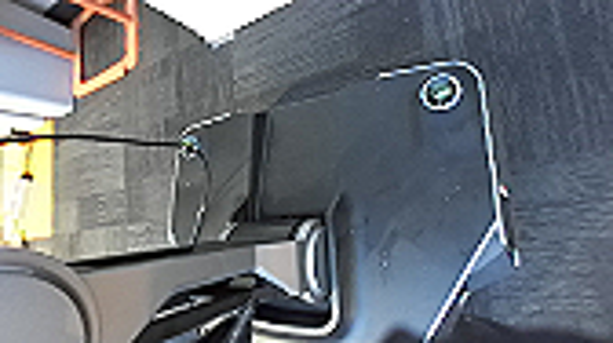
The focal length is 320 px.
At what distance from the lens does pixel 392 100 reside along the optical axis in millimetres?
530

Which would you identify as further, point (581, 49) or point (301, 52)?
point (301, 52)

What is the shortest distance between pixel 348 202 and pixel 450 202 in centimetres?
15.4

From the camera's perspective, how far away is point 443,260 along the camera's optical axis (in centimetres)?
44.4

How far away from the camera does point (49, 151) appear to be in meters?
1.657

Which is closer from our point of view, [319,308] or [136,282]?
[136,282]

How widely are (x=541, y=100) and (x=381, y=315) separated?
55.6cm

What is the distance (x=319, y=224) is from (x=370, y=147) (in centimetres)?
15.5

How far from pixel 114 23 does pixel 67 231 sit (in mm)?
1013

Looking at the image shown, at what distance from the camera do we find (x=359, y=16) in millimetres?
867

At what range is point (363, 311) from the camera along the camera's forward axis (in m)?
0.483

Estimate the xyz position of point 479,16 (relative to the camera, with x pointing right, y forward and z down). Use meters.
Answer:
(0.412, 0.717, -0.358)

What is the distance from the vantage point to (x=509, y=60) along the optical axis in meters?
0.685

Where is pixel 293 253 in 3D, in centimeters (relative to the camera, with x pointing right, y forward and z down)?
(-0.6, 43.3, 10.8)

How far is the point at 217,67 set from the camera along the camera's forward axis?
3.702ft

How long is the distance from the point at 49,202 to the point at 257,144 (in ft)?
5.093

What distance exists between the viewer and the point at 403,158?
50.0 cm

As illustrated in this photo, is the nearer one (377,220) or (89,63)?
(377,220)

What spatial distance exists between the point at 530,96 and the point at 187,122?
104.5 cm

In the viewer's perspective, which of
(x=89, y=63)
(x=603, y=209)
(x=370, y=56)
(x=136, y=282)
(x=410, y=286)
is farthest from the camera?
(x=89, y=63)

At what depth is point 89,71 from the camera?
1507mm

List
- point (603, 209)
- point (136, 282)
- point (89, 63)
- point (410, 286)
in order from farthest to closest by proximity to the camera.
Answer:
point (89, 63) → point (603, 209) → point (410, 286) → point (136, 282)

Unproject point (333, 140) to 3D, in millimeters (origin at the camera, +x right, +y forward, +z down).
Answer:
(69, 612, -65)
